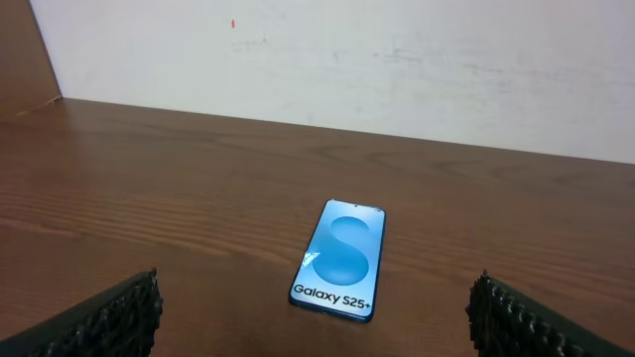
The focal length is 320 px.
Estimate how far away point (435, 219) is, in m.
0.403
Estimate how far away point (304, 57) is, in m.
0.549
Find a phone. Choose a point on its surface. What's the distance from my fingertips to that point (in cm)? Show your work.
Where the fingertips would meet: pixel (317, 292), depth ≈ 9.5 cm
Phone: pixel (333, 287), depth ≈ 29.1 cm
Forward = object depth - fingertip depth = 29.1 - 9.5 = 19.6 cm
Right of the fingertips ≈ 1.3 cm
Down from the fingertips ≈ 6.4 cm
Total distance = sqrt(forward^2 + right^2 + down^2) = sqrt(19.6^2 + 1.3^2 + 6.4^2) = 20.7 cm
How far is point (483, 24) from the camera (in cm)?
50.6
